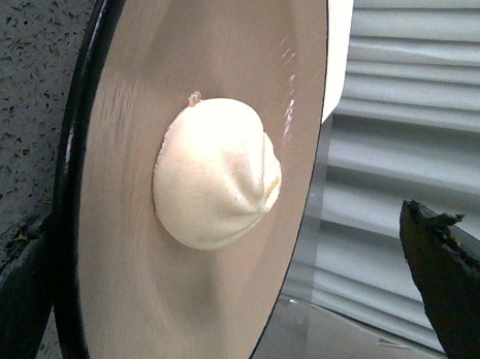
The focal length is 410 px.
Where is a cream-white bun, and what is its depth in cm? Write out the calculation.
Pixel: (217, 180)
Edge pixels: (194, 248), (242, 103)
Size in pixels = √((242 − 194)² + (248 − 103)²) = 153 px
Physical size ≈ 5.5 cm
Distance from the camera = focal length × physical size ÷ size in pixels = 410 × 5.5 ÷ 153 = 14.7 cm
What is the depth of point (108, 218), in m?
0.099
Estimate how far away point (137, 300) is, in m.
0.129
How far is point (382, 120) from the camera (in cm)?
57.4
